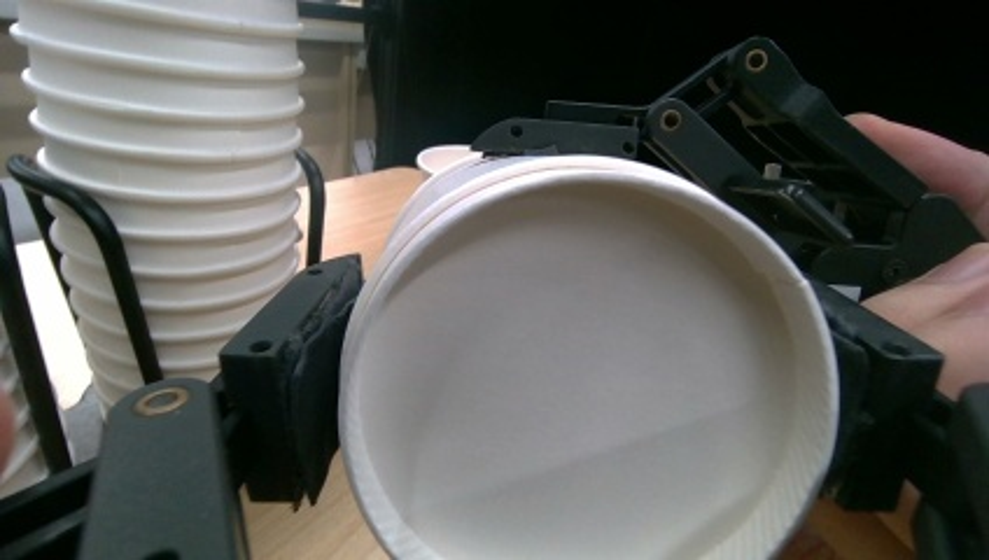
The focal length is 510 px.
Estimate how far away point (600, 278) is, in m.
0.079
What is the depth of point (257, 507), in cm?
21.3
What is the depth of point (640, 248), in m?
0.079
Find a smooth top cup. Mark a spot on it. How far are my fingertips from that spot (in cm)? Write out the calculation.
Where the fingertips would meet: pixel (537, 313), depth ≈ 11.4 cm
Smooth top cup: pixel (588, 390), depth ≈ 8.1 cm
Forward = object depth − fingertip depth = 8.1 − 11.4 = -3.3 cm
Right of the fingertips ≈ 0.6 cm
Down from the fingertips ≈ 1.0 cm
Distance = √(forward² + right² + down²) = √((-3.3)² + 0.6² + 1.0²) = 3.5 cm
